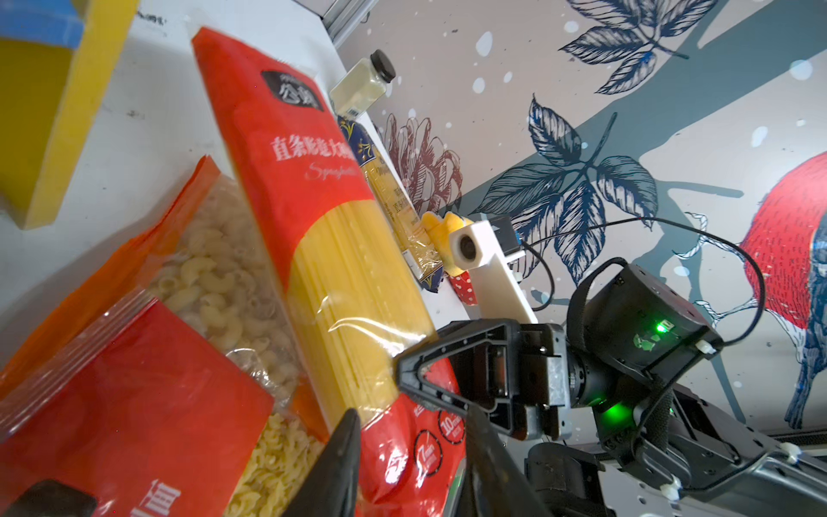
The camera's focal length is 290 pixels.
Which would a lidar pulse from the camera bounce back from sooner: the red pack at pixel (130, 429) or the small jar at pixel (363, 85)? the red pack
Scanning the image like a line of English text, which would you come to first, the small jar at pixel (363, 85) or the red pack at pixel (130, 429)? the red pack
With the gripper at the image centre, which of its sides is more likely to bump the red pack at pixel (130, 429), right or left? left
To focus on the small jar at pixel (363, 85) instead of the red pack at pixel (130, 429), should a photographer set the lens nearer or farther? farther
